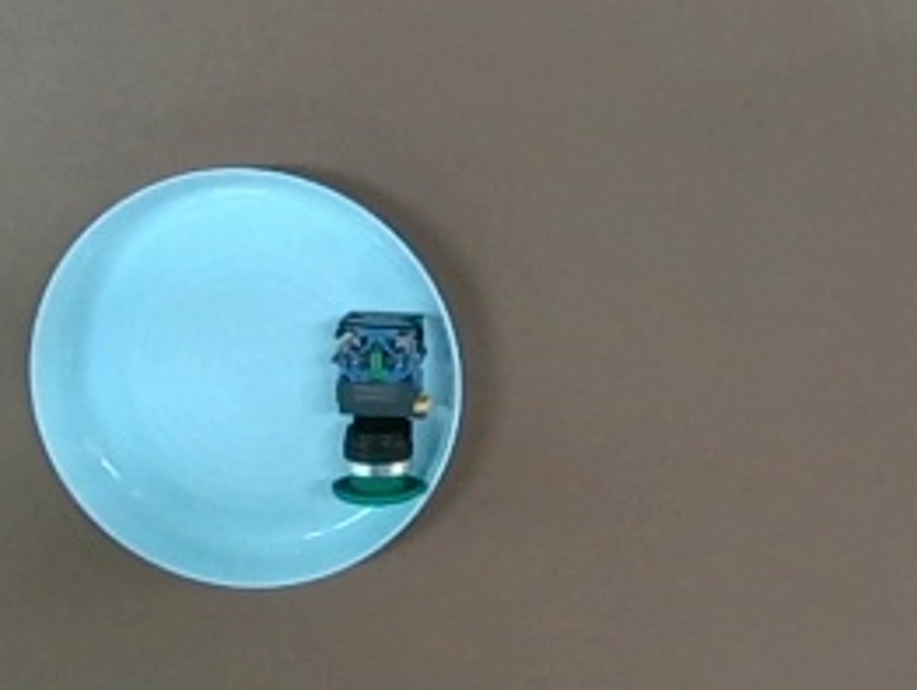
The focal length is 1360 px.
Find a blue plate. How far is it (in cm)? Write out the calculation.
Pixel: (180, 345)
Opposite edges: (33, 378), (460, 378)
Size in the image = 460 - 33 = 427 px
Actual size: about 18.3 cm
Depth = focal length * actual size / size in the image = 1360 * 18.3 / 427 = 58.3 cm
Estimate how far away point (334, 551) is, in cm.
58.9
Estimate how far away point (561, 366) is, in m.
0.590
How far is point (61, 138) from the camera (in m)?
0.578
